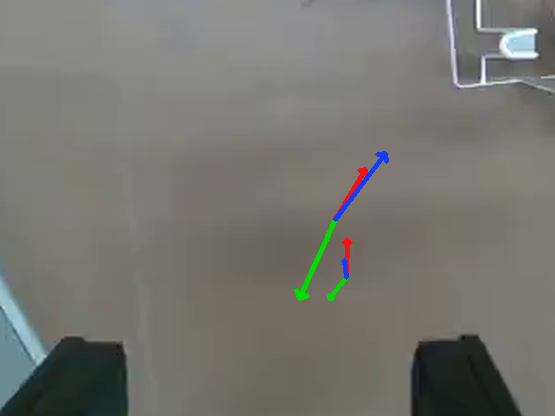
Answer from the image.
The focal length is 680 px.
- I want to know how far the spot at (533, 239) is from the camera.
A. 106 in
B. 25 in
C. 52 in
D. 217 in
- B.
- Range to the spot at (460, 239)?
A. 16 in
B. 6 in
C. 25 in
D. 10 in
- C.
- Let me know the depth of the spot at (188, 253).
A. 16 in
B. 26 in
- B.
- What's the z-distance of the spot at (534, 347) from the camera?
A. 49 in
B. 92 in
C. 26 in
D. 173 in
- C.
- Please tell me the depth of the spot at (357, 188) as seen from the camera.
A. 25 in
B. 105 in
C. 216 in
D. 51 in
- A.
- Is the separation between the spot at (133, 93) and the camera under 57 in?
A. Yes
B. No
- A.
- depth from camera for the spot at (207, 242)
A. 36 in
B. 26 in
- B.
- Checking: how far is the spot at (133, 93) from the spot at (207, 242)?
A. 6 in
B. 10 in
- A.
